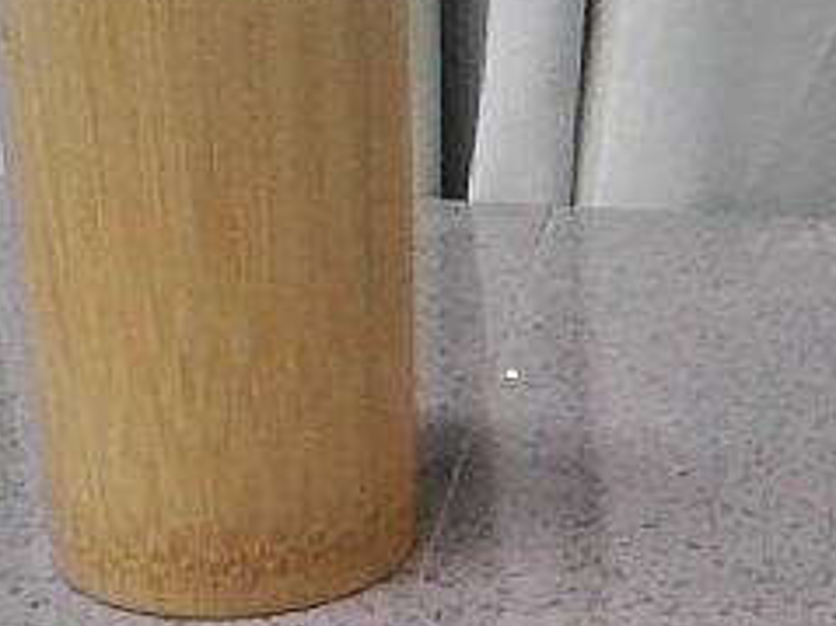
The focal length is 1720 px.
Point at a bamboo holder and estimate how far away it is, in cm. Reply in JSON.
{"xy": [208, 260], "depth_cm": 32.0}
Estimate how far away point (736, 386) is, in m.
0.495
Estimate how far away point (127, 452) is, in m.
0.336
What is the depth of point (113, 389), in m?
0.331
